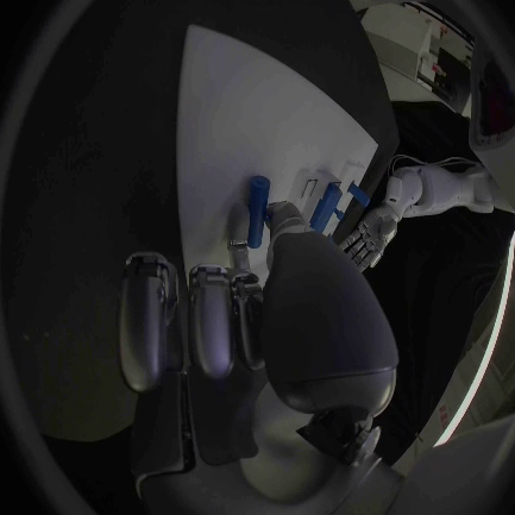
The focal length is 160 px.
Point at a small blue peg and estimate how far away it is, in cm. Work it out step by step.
Position in the image: (257, 208)
Edges: (254, 248), (259, 177)
Span in the image = √((259 - 254)² + (248 - 177)²) = 71 px
Physical span ≈ 5.8 cm
Distance from the camera = focal length × physical span / span in the image = 160 × 5.8 / 71 = 13.1 cm
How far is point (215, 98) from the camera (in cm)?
6.6
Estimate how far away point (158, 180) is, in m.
0.07
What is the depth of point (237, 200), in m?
0.12
